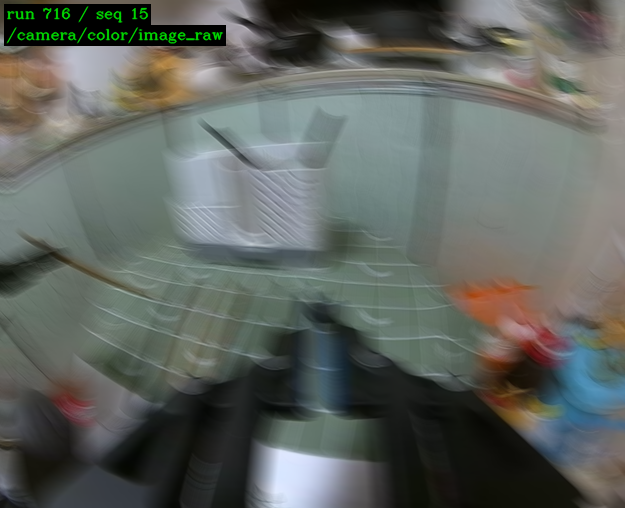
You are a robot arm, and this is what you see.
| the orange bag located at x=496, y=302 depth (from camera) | 53.8 centimeters |
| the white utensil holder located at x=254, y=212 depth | 37.3 centimeters |
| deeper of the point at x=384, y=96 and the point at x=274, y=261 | the point at x=384, y=96 |
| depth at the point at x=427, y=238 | 67.7 centimeters |
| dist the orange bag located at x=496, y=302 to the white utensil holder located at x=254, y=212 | 60.6 centimeters |
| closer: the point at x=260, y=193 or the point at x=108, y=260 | the point at x=260, y=193 |
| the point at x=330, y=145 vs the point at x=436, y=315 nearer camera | the point at x=436, y=315 |
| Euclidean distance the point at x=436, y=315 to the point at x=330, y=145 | 53.1 centimeters |
